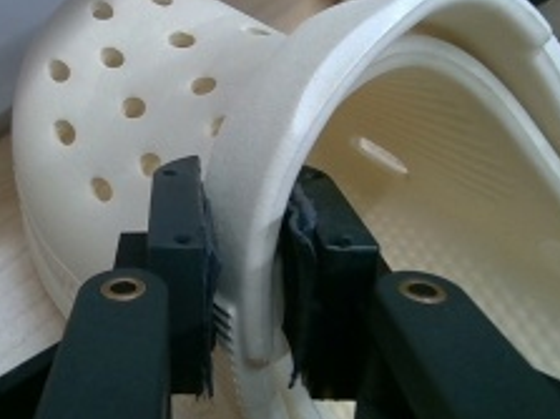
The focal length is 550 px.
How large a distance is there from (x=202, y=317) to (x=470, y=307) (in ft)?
0.12

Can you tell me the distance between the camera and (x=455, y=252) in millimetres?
199

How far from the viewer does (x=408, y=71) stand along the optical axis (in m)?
0.15

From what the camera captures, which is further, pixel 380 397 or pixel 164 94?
pixel 164 94

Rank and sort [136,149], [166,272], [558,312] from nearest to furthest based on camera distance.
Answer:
[166,272] < [136,149] < [558,312]

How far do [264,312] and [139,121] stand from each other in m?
0.09

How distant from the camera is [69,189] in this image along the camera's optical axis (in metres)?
0.15

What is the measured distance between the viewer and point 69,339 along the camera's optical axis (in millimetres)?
61

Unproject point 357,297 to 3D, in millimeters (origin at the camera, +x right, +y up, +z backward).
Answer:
(11, -13, -84)

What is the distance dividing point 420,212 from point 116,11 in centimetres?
12.3

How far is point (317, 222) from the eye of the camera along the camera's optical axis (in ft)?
0.29

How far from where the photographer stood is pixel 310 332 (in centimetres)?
8.5

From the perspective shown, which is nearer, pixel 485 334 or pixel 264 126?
pixel 485 334

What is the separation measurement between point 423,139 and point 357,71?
0.09 metres

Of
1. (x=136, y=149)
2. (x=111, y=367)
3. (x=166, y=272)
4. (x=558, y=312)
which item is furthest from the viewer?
(x=558, y=312)

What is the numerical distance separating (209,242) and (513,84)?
0.10m

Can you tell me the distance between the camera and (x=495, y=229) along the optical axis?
7.49 inches

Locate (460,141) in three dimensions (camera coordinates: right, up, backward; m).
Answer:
(0.053, 0.021, -0.175)

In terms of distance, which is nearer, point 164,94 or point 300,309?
point 300,309

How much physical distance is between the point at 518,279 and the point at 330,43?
0.417 ft

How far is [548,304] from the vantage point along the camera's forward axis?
19.1cm

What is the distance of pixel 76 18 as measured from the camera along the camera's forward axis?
0.17 metres

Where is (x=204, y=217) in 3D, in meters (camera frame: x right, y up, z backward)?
(-0.013, -0.001, -0.089)
